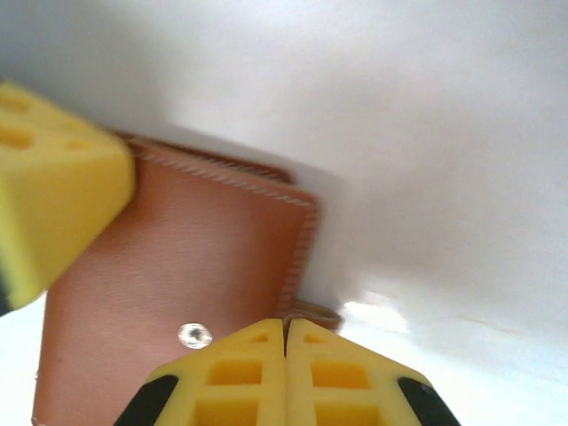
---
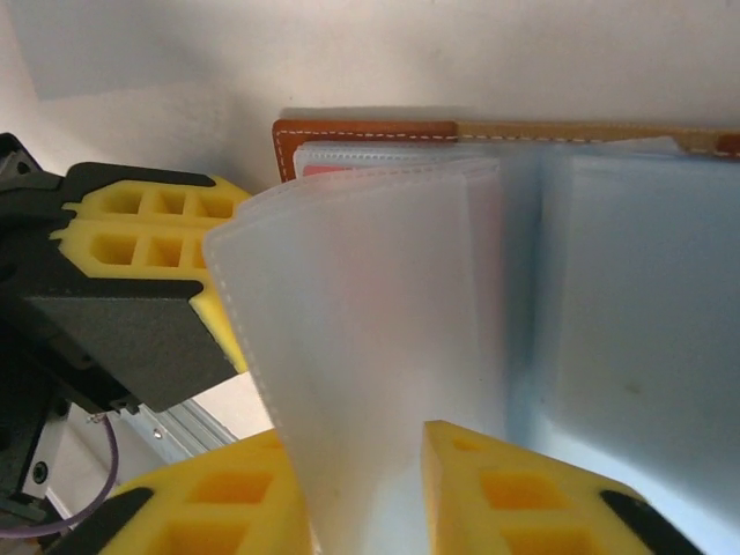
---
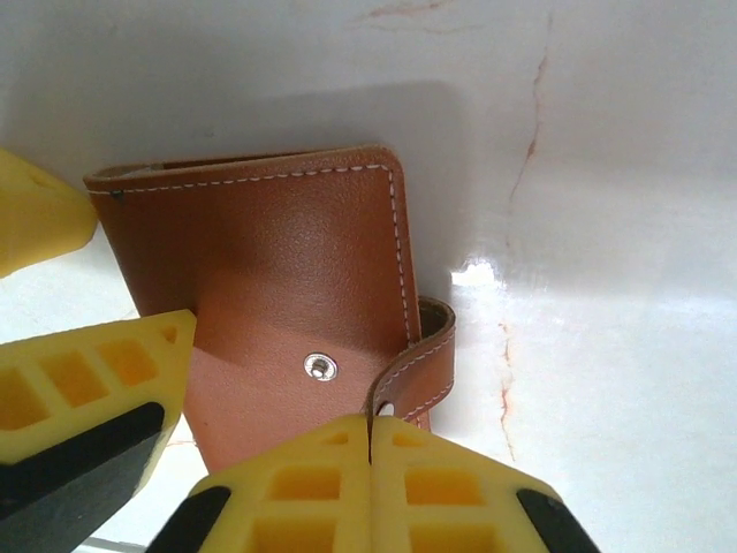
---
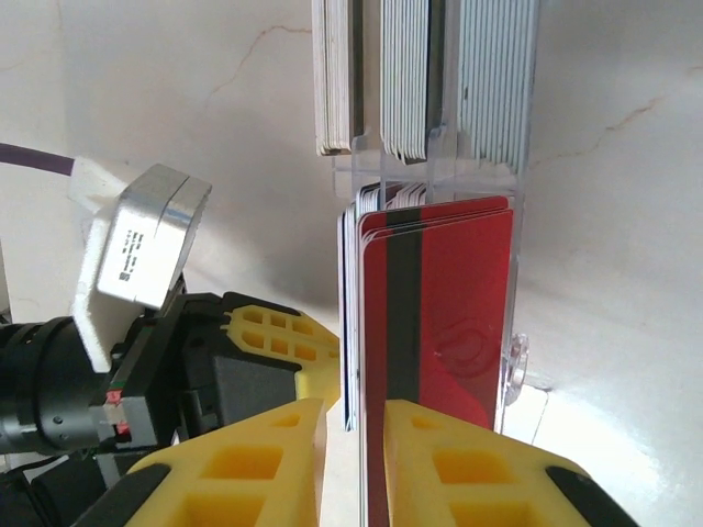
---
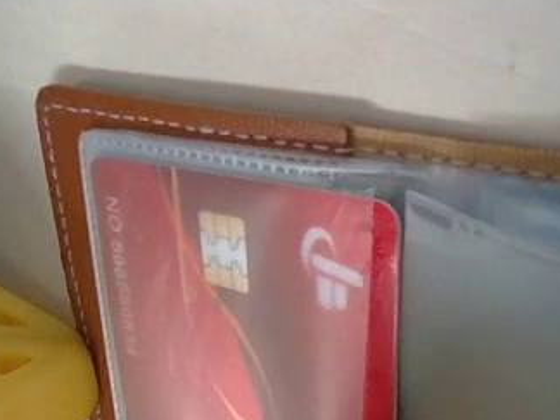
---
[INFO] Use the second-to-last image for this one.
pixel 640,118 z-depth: 154 mm
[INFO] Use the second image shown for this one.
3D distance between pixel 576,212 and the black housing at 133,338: 111 mm
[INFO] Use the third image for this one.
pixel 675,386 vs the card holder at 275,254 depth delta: 26 mm
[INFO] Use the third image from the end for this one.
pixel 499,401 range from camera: 136 mm
